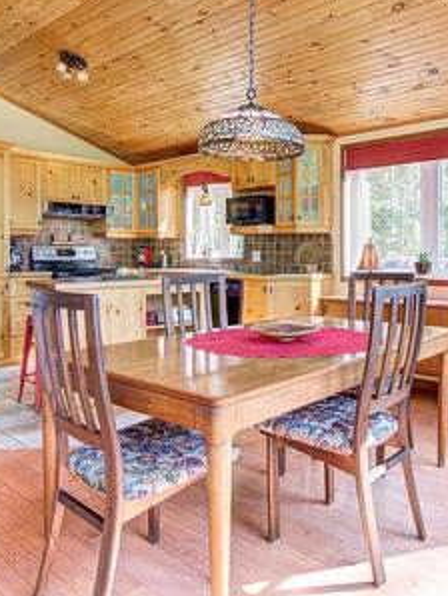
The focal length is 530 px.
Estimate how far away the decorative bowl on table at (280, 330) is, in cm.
244.9
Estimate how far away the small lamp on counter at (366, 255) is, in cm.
432.0
